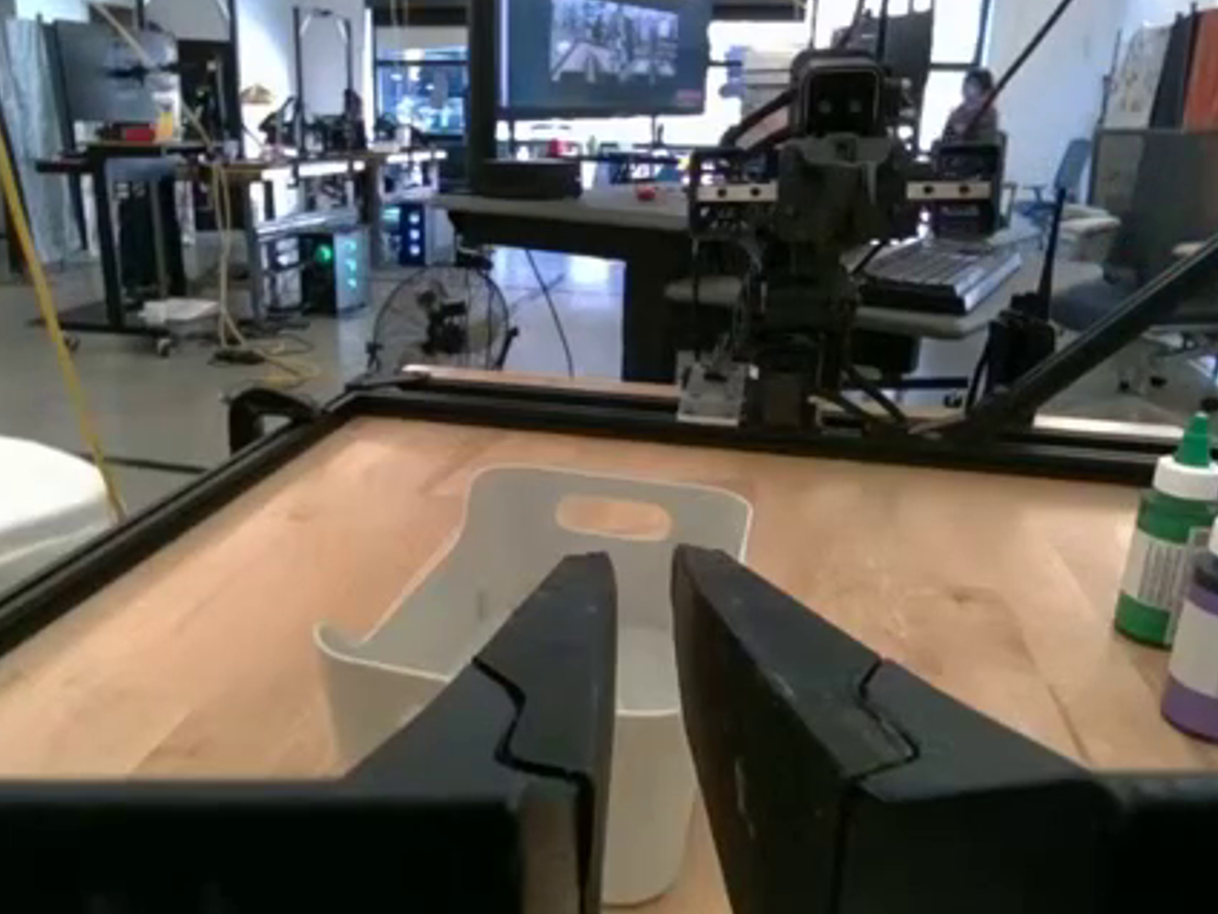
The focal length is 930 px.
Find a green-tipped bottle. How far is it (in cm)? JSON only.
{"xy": [1182, 510], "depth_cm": 45.1}
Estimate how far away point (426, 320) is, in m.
3.701
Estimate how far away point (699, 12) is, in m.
1.788
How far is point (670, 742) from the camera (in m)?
0.303
